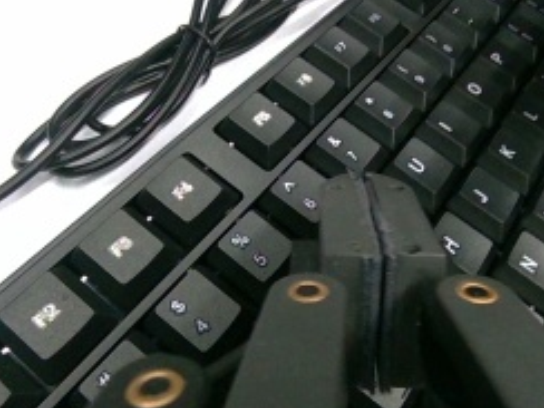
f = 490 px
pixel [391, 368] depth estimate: 3.0 inches
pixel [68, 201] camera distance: 5.4 inches
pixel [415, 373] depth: 3.0 inches
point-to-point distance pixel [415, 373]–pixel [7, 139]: 5.1 inches
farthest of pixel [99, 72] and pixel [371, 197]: pixel [99, 72]
